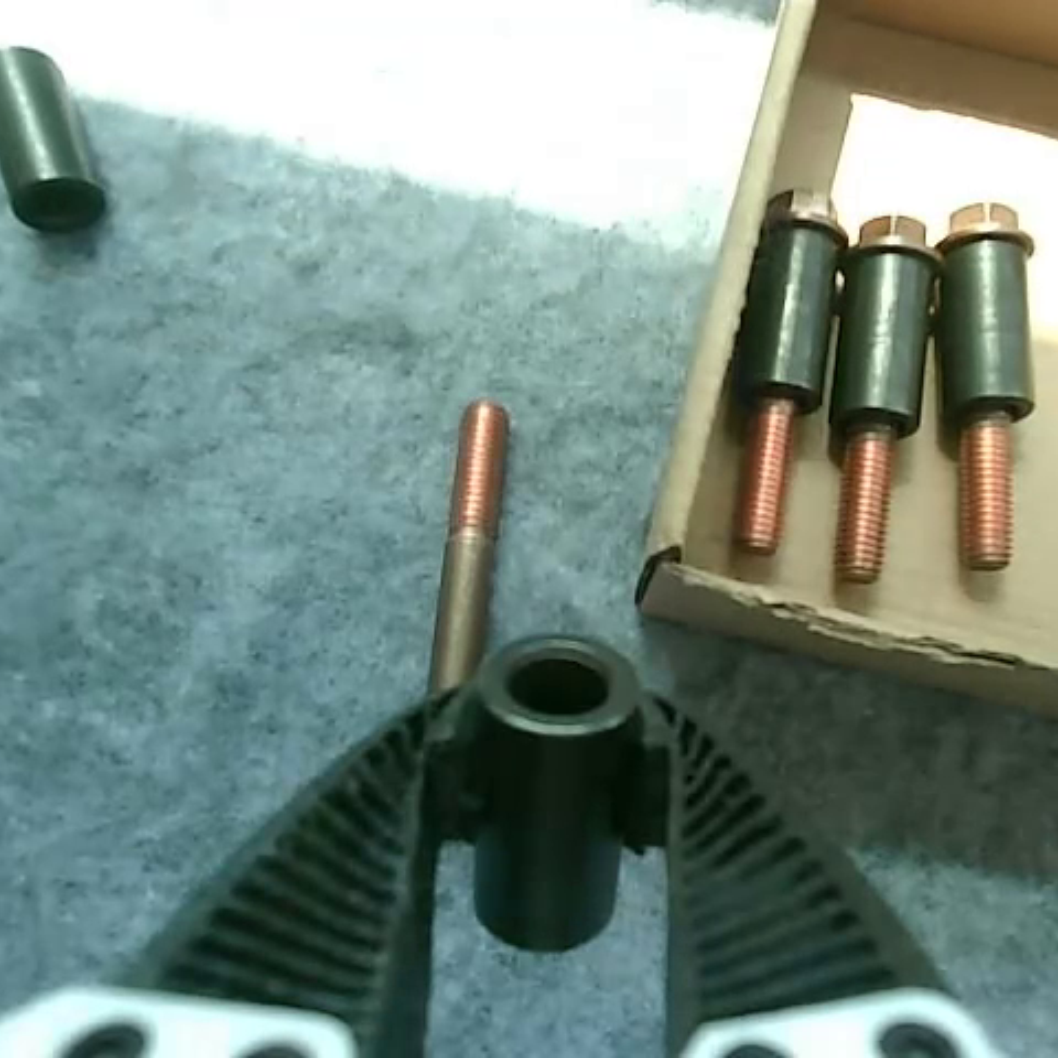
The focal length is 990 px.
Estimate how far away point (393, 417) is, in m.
0.20
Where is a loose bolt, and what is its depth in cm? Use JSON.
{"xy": [466, 545], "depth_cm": 19.1}
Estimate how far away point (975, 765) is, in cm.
19.3
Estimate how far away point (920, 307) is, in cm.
20.1
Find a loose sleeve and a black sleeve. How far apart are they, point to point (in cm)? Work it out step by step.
Loose sleeve: at (38, 137), depth ≈ 19.9 cm
Black sleeve: at (543, 790), depth ≈ 11.2 cm
Offset across the image ≈ 15.2 cm
Depth offset = 19.9 − 11.2 = 8.7 cm
Total distance = √(offset across the image² + depth offset²) = √(15.2² + 8.7²) = 17.5 cm
